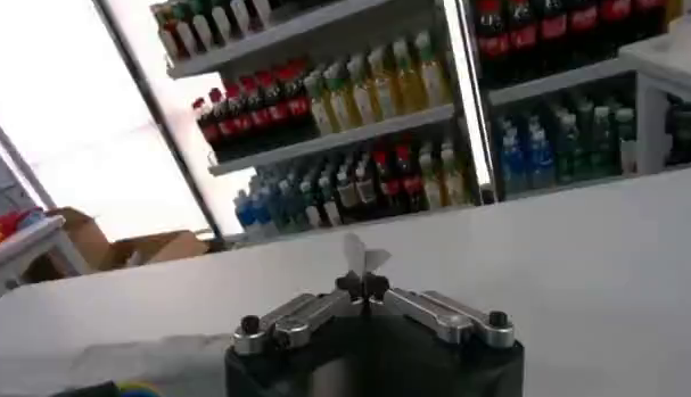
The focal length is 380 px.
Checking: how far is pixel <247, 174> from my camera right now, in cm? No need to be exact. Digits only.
213
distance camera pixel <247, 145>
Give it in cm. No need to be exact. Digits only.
136
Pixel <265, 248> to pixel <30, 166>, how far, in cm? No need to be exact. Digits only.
286
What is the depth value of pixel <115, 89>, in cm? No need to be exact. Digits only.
211
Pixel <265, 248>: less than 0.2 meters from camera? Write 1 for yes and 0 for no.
0
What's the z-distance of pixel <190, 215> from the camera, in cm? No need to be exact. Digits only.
241
